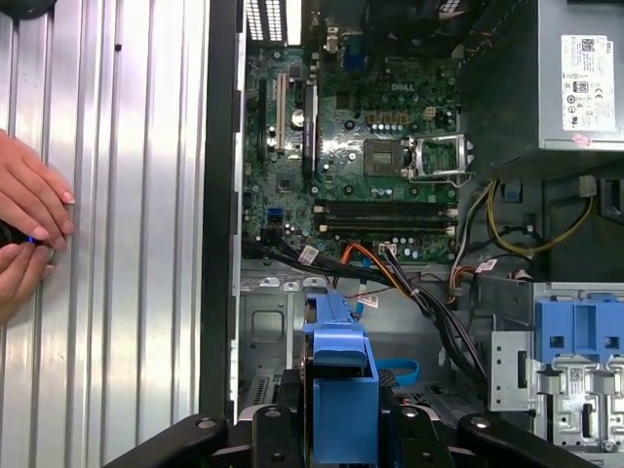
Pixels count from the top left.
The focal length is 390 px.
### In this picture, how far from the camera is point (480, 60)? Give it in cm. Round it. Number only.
41

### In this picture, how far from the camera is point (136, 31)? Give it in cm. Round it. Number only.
46

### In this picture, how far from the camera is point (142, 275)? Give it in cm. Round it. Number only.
45

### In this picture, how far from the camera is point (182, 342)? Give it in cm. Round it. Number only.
45

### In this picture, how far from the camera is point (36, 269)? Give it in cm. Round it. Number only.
42

